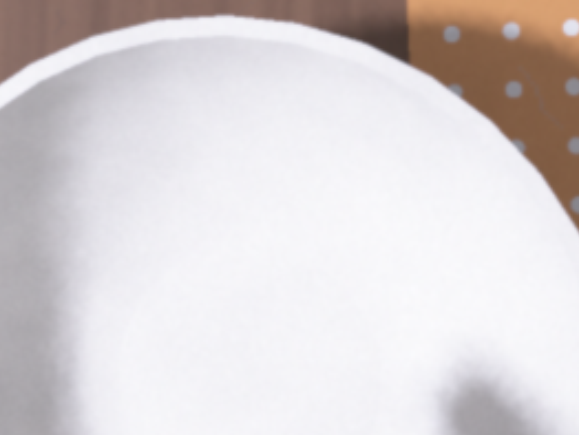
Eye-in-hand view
Which would the camera see as farther away: the bowl at <237, 374> or the spot at <469, 115>? Answer: bowl at <237, 374>
Less than 5 inches between the lens and the spot at <107, 85>? Answer: no
Could you estimate how far the spot at <549, 394> is from the camera? (in inches) Just the number. Answer: 7.9
how far away is the spot at <107, 85> from the bowl at <237, 374>
(in inches) Just the number. Answer: 2.5
